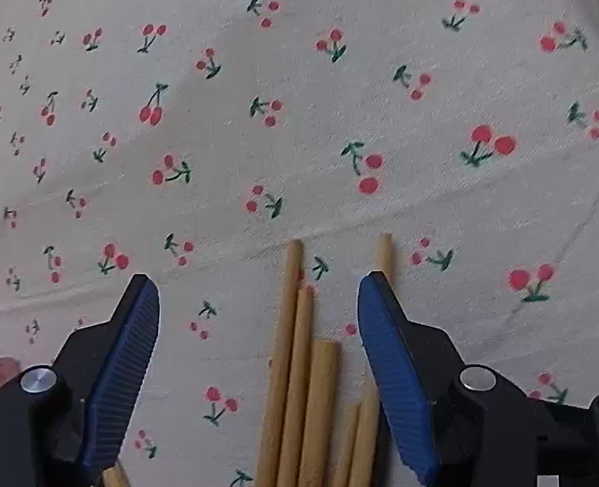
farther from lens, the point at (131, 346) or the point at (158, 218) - The point at (158, 218)
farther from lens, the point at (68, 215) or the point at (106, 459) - The point at (68, 215)
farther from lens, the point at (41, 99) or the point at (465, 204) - The point at (41, 99)
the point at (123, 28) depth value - 7.9 in
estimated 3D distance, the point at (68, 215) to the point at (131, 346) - 5.3 in
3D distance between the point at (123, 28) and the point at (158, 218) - 3.7 in
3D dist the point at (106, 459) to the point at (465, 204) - 4.8 in
